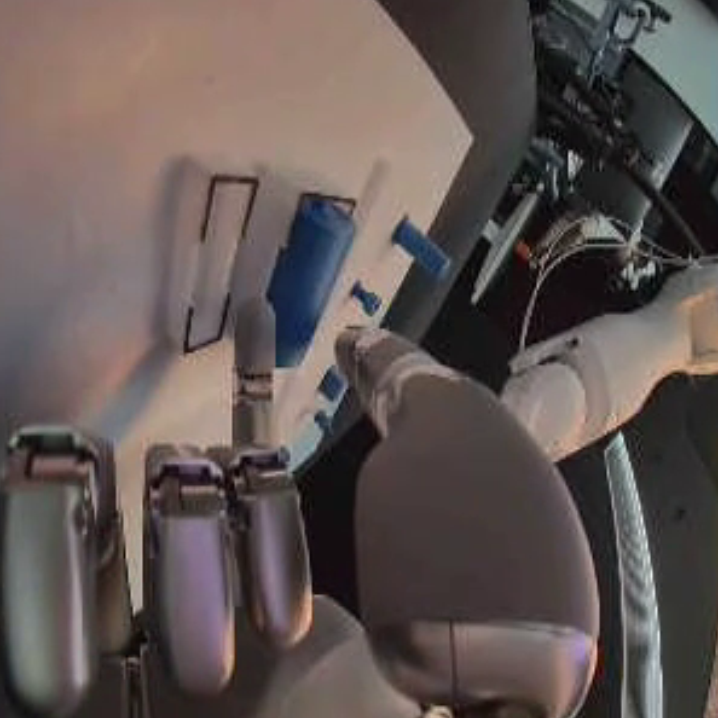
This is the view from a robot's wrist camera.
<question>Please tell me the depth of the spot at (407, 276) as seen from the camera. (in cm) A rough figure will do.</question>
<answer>36 centimetres.</answer>
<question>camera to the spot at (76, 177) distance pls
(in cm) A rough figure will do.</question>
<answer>6 centimetres.</answer>
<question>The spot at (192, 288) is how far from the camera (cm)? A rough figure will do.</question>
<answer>10 centimetres.</answer>
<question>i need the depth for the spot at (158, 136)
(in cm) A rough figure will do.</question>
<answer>7 centimetres.</answer>
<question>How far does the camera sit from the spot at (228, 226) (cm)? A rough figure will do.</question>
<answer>10 centimetres.</answer>
